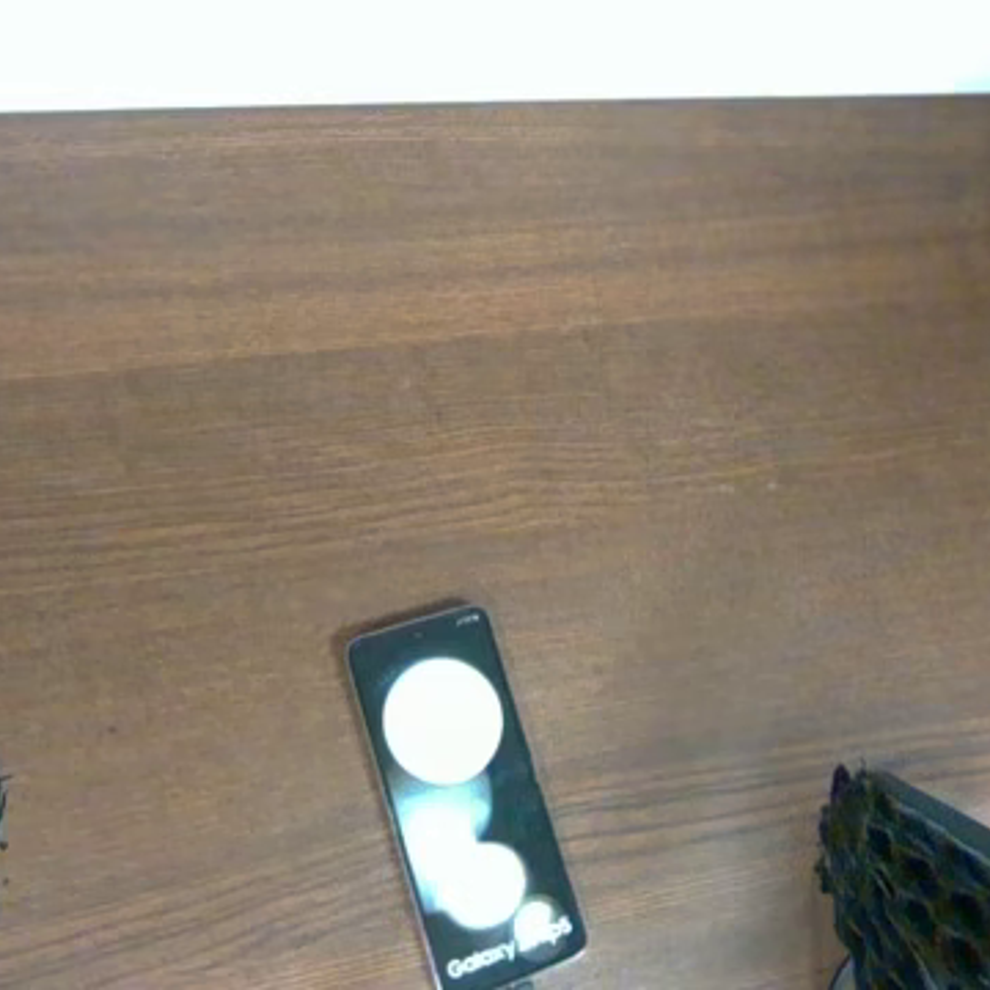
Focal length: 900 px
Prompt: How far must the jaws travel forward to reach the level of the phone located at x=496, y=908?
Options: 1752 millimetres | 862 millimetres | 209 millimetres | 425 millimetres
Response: 209 millimetres

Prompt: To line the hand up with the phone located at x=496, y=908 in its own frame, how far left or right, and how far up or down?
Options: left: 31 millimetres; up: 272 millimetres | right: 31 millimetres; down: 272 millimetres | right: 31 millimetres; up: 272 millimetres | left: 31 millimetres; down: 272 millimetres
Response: right: 31 millimetres; down: 272 millimetres

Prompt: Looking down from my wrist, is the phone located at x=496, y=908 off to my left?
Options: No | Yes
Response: No

